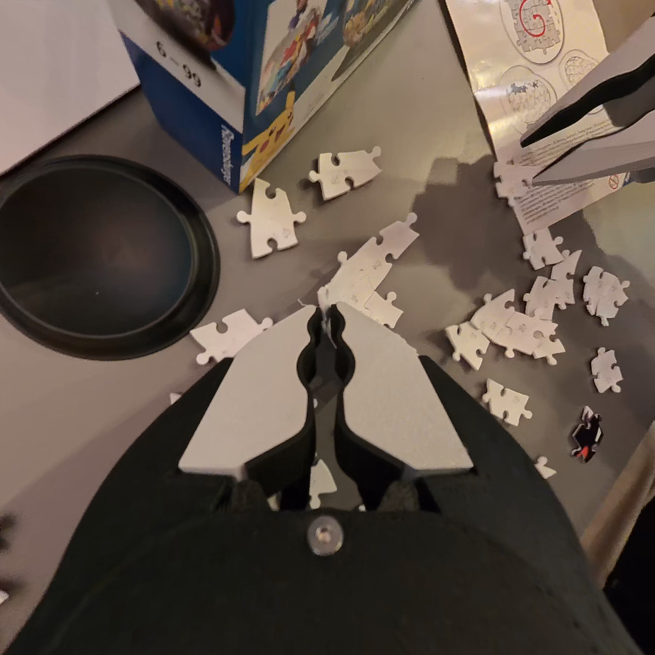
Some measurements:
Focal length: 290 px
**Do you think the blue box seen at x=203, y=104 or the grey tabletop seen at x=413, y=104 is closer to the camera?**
the blue box

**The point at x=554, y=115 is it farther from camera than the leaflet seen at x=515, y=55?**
No

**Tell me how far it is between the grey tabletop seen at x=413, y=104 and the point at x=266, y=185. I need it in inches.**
Around 4.4 inches, point to point.

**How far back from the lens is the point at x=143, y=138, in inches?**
The camera is 5.5 inches from the point at x=143, y=138.

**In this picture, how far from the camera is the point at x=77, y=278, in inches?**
It's 4.7 inches away.

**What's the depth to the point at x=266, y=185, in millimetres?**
153 millimetres or so.

